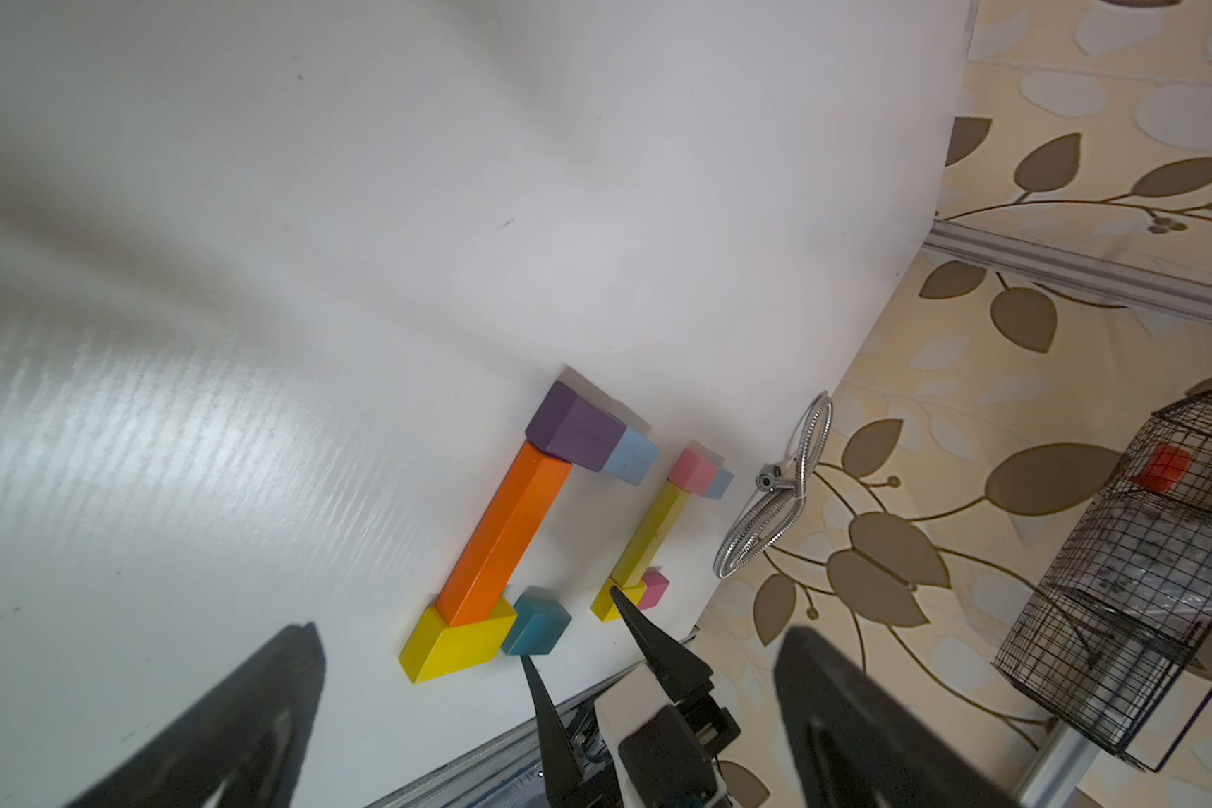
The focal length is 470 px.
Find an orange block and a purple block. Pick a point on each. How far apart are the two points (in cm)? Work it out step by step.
Orange block: pixel (506, 533), depth ≈ 22.6 cm
Purple block: pixel (576, 423), depth ≈ 22.3 cm
Difference in the image plane ≈ 6.0 cm
Depth difference = 22.6 - 22.3 = 0.3 cm
Total distance = sqrt(difference in the image plane^2 + depth difference^2) = sqrt(6.0^2 + 0.3^2) = 6.0 cm
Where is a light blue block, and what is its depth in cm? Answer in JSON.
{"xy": [633, 456], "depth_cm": 28.4}
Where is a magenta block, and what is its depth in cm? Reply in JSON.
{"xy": [655, 587], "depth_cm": 44.3}
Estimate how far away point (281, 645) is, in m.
0.084
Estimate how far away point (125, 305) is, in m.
0.103
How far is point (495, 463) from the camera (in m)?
0.218
